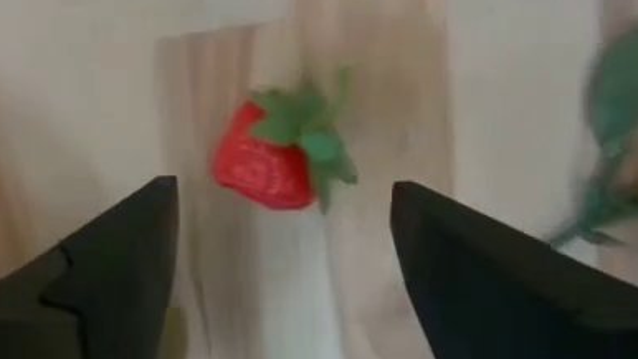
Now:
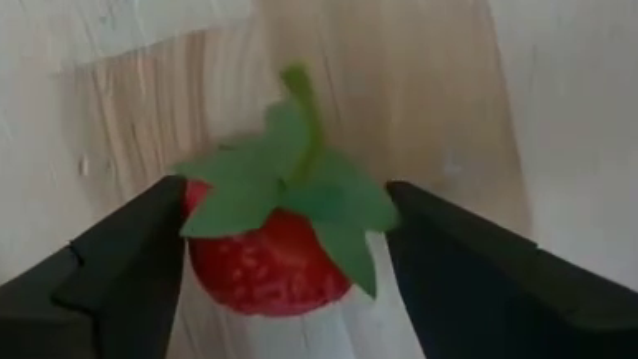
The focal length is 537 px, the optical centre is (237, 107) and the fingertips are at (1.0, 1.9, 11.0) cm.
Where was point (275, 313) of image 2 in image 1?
[271, 206]
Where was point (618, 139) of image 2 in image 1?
[519, 134]
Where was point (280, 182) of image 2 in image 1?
[298, 129]
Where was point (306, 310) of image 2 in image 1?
[288, 209]
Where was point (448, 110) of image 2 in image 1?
[412, 101]
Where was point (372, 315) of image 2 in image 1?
[341, 229]
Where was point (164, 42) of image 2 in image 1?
[227, 28]
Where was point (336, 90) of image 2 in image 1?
[337, 76]
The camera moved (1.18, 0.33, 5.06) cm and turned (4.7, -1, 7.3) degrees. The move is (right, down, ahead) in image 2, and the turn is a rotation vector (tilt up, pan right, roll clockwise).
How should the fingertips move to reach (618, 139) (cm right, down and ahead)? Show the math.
Match in image 1: (519, 134)
Lens distortion: small
Corrected for the turn = (519, 134) rotated by (-4.7, 1, -7.3) degrees = (536, 141)
Parallax in x = 536 - 618 = -82 px
Pixels from centre = 536 - 237 = 299 px
Depth = (focal length * move right - pixels from centre * move ahead) / parallax = (537 * 1.18 - 299 * 5.06) / (-82) = (633.66 - 1512.94) / (-82) = -879.28 / (-82) = 10.7 cm
Right of the camera = (x - centre x) * depth / focal length = (618 - 237) * 10.7 / 537 = 7.6 cm
Down from the camera = (y - centre y) * depth / focal length = (139 - 107) * 10.7 / 537 = 0.6 cm
From the fingertips = (right, down, depth) - fingertips = (7.6, 0.6, 10.7) - (1.0, 1.9, 11.0) = (6.6, -1.3, -0.3) cm
Would closing now pinch that exact spot? no
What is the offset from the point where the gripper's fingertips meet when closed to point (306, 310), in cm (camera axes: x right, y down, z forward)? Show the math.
Match in image 1: (288, 209)
Lens distortion: small
Corrected for the turn = (288, 209) rotated by (-4.7, 1, -7.3) degrees = (314, 247)
Parallax in y = 247 - 310 = -63 px
Pixels from centre = 247 - 107 = 140 px
Depth = (focal length * move down - pixels from centre * move ahead) / parallax = (537 * 0.33 - 140 * 5.06) / (-63) = (177.21 - 708.4) / (-63) = -531.19 / (-63) = 8.4 cm
Right of the camera = (x - centre x) * depth / focal length = (306 - 237) * 8.4 / 537 = 1.1 cm
Down from the camera = (y - centre y) * depth / focal length = (310 - 107) * 8.4 / 537 = 3.2 cm
From the fingertips = (right, down, depth) - fingertips = (1.1, 3.2, 8.4) - (1.0, 1.9, 11.0) = (0.1, 1.3, -2.6) cm
Would closing now pinch that exact spot? maybe
